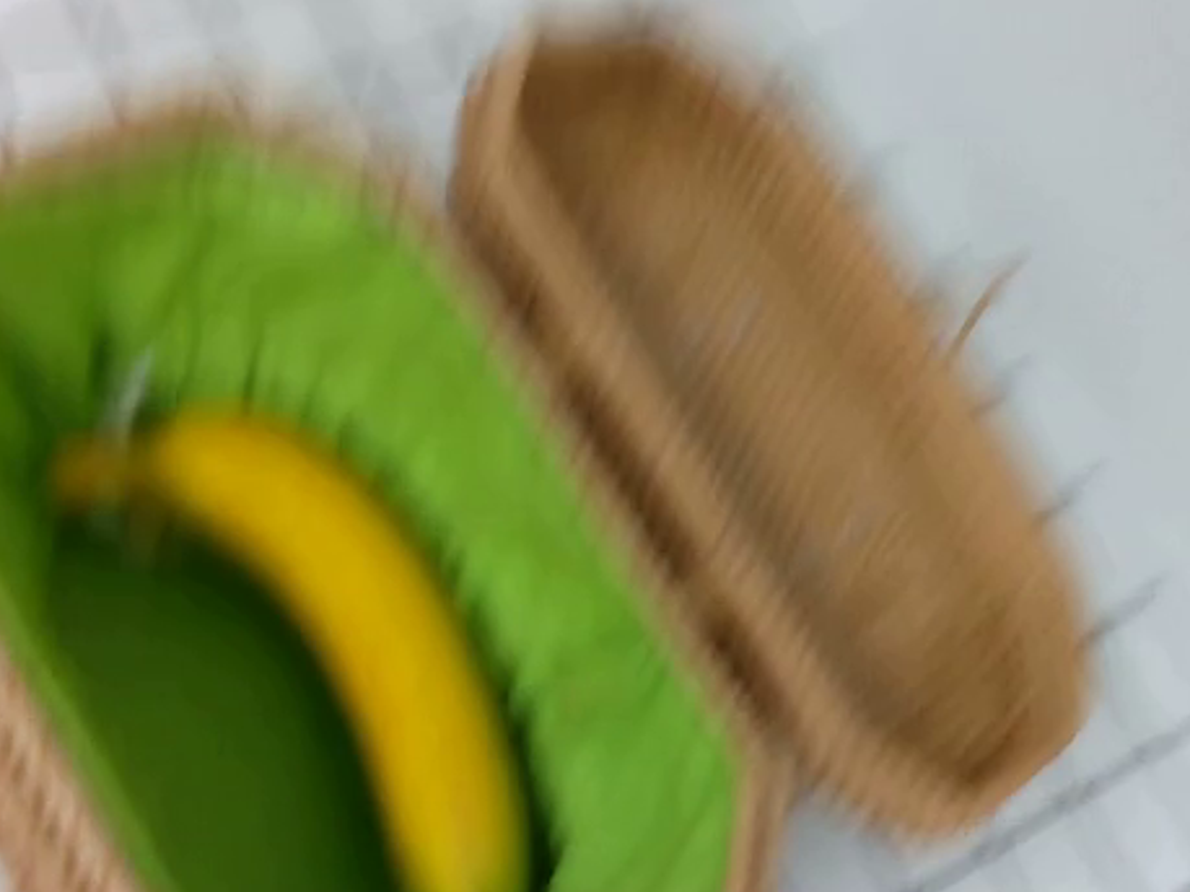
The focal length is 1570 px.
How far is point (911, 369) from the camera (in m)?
0.532
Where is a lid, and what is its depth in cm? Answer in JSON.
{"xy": [805, 475], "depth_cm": 55.5}
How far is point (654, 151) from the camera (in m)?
0.544
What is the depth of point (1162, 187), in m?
0.599
